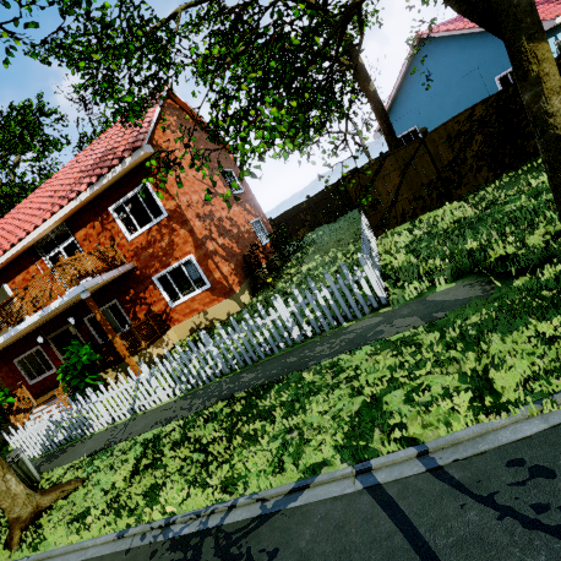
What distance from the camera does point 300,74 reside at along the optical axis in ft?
23.2

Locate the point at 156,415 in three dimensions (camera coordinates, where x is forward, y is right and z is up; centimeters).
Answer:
(907, -300, -327)

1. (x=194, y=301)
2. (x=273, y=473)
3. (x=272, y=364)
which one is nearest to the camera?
(x=273, y=473)

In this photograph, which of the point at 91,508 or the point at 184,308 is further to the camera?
the point at 184,308

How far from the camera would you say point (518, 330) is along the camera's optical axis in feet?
16.7

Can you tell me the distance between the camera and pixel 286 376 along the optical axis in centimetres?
728

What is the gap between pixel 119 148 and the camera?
556 inches

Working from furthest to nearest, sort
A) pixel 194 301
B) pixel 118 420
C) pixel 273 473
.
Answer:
pixel 194 301, pixel 118 420, pixel 273 473

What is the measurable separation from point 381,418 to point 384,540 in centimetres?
169

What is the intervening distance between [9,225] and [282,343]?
16507 mm

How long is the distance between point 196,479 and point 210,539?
1.38m

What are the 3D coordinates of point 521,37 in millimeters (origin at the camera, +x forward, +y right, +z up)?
(5573, 3137, 3172)

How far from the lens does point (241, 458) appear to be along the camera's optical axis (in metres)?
5.56

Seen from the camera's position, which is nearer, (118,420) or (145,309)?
(118,420)

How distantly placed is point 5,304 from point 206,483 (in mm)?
11656

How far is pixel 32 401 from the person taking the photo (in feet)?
50.5

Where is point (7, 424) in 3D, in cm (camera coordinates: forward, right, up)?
(1603, -1192, -630)

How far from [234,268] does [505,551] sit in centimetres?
1382

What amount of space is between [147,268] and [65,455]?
7.16 m

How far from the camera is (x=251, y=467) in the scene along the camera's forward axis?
523 centimetres

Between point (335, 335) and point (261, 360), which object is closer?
point (335, 335)

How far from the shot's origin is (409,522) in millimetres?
3342

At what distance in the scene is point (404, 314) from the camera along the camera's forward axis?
7.32 metres
